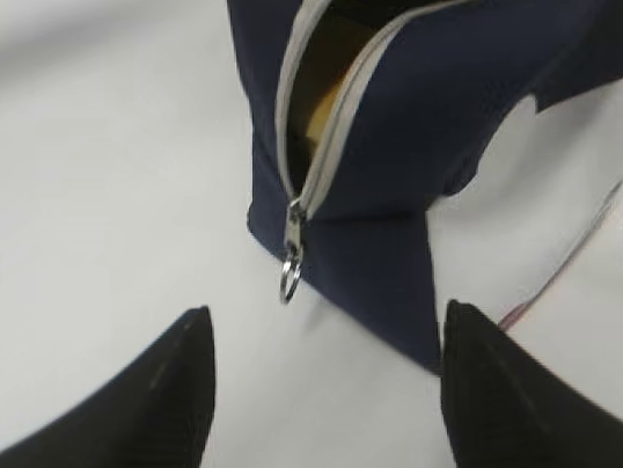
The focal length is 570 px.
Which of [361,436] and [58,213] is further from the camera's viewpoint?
[58,213]

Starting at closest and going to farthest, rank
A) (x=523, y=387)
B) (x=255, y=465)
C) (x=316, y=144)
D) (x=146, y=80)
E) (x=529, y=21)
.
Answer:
(x=523, y=387)
(x=529, y=21)
(x=316, y=144)
(x=255, y=465)
(x=146, y=80)

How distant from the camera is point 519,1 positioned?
161mm

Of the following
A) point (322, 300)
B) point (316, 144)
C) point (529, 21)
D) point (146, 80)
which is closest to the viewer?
point (529, 21)

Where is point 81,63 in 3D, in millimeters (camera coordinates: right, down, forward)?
(-178, -133, 450)

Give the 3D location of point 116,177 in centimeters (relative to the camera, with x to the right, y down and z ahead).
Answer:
(-12.3, -3.6, 36.6)

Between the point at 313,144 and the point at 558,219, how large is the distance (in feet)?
0.657

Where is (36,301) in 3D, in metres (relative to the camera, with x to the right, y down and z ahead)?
(-0.143, 0.035, 0.306)

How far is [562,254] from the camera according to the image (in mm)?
320

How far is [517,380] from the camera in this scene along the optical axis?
86 millimetres

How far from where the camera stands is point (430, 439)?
0.252 metres

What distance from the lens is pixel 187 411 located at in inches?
3.90

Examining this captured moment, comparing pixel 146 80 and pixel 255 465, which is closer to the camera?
pixel 255 465

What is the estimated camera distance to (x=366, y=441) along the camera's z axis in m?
0.253

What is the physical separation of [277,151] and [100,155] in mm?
220

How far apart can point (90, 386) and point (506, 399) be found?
0.236 meters

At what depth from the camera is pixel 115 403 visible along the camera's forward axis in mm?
83

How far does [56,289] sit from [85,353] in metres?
0.047

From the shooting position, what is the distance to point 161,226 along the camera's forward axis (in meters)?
0.339

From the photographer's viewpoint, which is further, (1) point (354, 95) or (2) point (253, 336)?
(2) point (253, 336)

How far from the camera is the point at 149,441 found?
8.1 cm

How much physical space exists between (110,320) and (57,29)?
303 mm

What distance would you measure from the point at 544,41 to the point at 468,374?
107mm
